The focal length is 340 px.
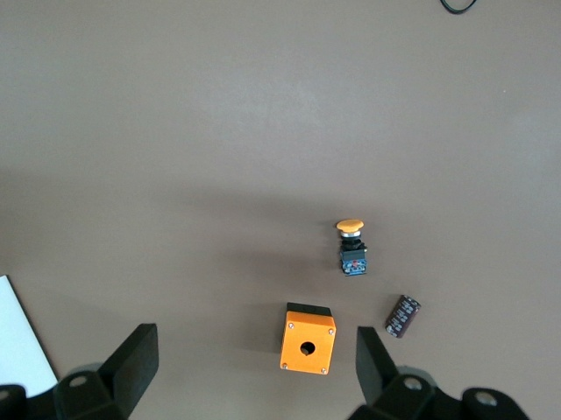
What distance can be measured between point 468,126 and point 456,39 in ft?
0.40

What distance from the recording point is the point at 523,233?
0.52 meters

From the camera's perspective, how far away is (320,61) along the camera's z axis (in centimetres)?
47.8

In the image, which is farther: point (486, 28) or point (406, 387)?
point (486, 28)

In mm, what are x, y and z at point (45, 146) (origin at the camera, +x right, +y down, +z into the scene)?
(-356, -97, 503)

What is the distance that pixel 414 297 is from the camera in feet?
1.78

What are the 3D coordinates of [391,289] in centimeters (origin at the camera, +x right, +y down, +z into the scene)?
(17.4, 12.5, 54.1)

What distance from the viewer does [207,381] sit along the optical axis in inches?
22.58

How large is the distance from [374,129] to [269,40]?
196mm

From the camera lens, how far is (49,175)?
20.12 inches

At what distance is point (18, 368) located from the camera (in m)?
0.53

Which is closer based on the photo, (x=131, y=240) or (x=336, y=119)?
(x=336, y=119)

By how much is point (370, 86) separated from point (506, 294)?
39.5cm

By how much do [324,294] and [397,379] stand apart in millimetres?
445

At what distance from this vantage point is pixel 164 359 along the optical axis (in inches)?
22.30

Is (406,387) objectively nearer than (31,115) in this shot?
Yes

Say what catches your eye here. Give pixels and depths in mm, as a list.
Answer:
- orange-yellow button [351, 246]: 501 mm
- small dark cylinder [402, 316]: 524 mm

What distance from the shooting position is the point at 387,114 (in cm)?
49.1
